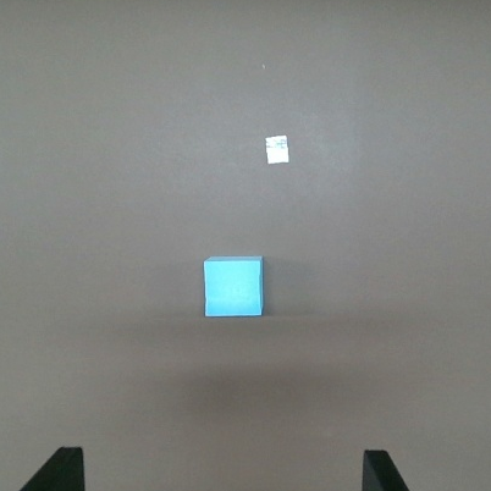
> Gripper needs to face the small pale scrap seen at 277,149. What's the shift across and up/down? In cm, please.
Jog 3.5 cm to the right and 17.8 cm up.
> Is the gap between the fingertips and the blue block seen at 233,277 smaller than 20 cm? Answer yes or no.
no
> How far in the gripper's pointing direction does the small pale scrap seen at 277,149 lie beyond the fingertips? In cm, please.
Something like 39.7 cm.
